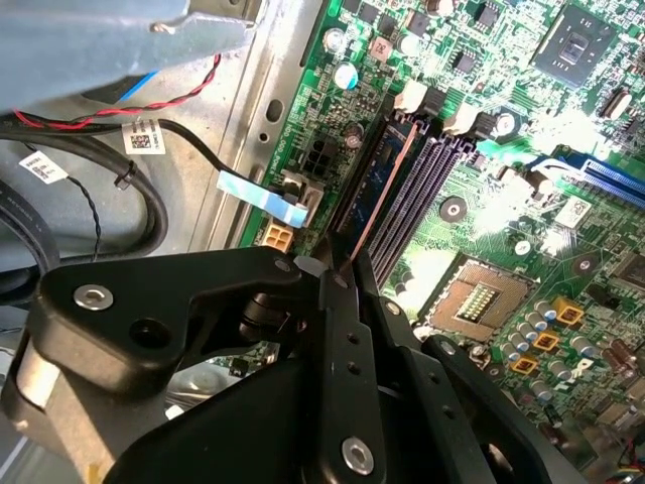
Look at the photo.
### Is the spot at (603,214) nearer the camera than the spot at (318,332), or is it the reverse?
spot at (318,332)

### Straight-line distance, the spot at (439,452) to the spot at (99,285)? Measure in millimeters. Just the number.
65

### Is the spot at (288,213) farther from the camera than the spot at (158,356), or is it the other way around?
spot at (288,213)

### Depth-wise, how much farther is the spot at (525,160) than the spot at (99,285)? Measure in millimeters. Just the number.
94

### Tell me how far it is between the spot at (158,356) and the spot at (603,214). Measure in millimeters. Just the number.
195

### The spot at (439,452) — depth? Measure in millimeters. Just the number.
65

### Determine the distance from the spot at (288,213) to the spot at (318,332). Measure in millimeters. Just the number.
66

